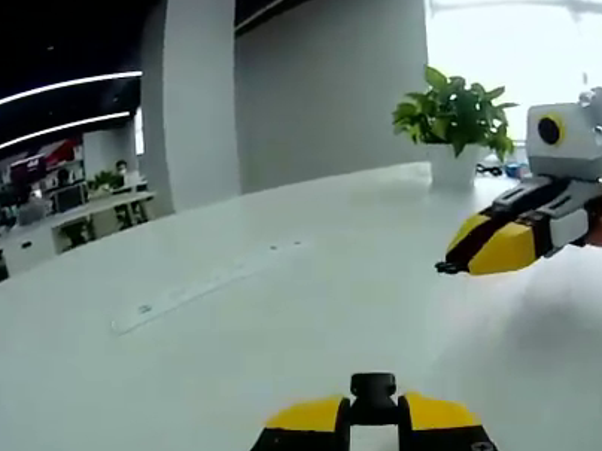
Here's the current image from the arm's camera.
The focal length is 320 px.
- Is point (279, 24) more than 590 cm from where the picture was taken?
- Nope
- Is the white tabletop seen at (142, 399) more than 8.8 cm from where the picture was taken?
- Yep
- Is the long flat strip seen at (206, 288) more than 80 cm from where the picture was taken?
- Nope
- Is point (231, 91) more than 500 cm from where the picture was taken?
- Nope
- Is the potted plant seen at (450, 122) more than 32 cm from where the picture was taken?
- Yep
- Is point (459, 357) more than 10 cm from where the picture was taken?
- Yep
